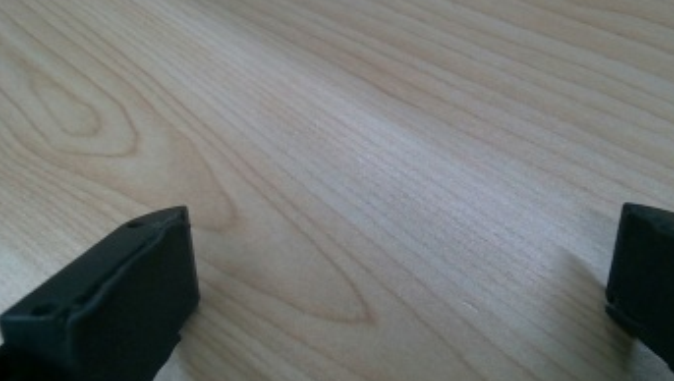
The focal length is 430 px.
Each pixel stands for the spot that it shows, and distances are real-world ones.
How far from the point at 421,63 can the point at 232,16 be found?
7.6 centimetres

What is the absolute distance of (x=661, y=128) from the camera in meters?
0.133

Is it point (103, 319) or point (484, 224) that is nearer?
point (103, 319)

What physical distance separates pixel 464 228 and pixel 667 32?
113 millimetres

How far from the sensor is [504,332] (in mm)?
111

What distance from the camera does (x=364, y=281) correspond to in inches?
4.71

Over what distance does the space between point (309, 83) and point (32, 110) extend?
0.321ft

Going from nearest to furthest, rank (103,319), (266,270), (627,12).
(103,319) < (266,270) < (627,12)

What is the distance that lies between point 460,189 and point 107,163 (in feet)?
0.374

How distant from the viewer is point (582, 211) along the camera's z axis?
0.123 metres

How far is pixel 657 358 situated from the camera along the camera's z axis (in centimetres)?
10.5

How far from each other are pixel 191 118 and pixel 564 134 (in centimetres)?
12.5

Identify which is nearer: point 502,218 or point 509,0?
point 502,218

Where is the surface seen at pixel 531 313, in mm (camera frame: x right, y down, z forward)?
(53, 33, 112)

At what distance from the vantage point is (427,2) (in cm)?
16.4

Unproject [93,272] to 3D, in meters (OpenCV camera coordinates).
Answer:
(-0.037, 0.012, 0.067)

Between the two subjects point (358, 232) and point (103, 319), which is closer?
point (103, 319)

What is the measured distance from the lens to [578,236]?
0.120m

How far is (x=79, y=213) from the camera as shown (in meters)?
0.137

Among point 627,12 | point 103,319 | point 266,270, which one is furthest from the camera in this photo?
point 627,12

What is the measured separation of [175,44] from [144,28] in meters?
0.017

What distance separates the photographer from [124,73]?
0.159 meters

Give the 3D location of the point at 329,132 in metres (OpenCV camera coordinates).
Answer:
(-0.002, -0.019, 0.141)
